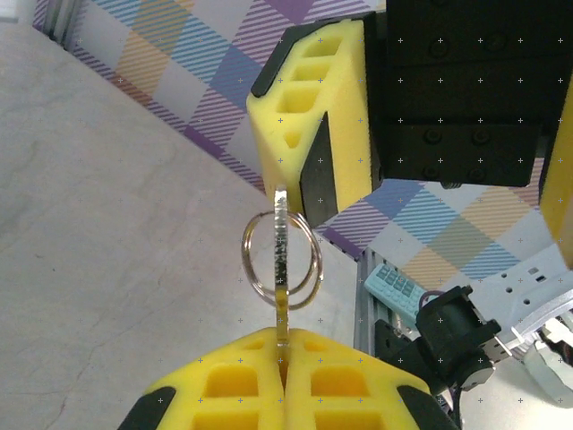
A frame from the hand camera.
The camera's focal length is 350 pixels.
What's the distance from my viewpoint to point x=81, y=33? about 669 mm
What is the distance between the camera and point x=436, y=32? about 111 mm
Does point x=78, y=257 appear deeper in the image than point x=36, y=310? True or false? true
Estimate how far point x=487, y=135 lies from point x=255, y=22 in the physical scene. about 586 mm
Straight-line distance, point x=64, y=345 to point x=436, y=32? about 302 mm
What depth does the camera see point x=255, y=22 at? about 603 mm
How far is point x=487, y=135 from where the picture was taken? about 118 mm
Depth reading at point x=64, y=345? about 260 mm
